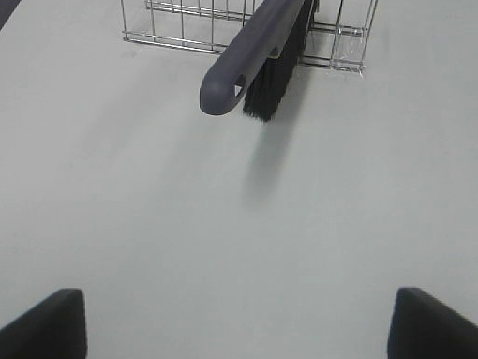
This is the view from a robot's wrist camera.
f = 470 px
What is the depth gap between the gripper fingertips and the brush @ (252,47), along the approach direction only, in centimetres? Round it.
28 cm
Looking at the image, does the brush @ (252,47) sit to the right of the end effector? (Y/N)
Y
